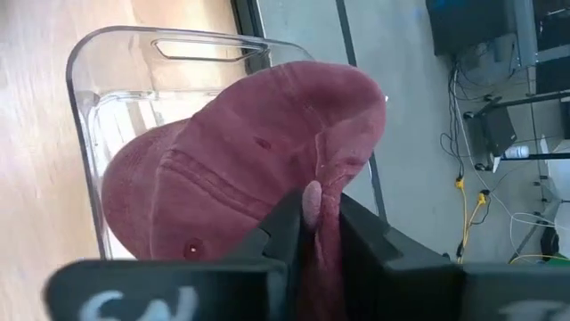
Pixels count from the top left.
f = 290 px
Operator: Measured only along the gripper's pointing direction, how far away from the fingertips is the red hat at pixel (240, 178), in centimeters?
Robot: Around 1.4 cm to go.
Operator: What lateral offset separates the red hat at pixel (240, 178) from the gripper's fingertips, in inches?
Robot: Roughly 1.1 in to the left for the red hat at pixel (240, 178).
